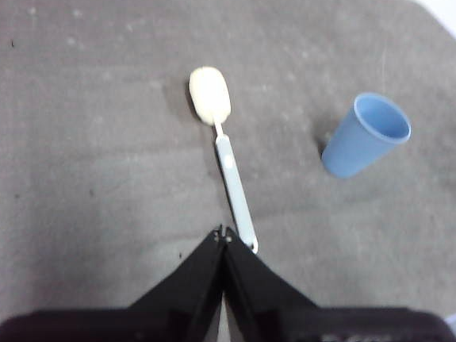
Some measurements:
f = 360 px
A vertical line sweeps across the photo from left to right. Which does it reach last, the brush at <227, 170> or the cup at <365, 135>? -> The cup.
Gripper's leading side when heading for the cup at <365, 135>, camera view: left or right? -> Right.
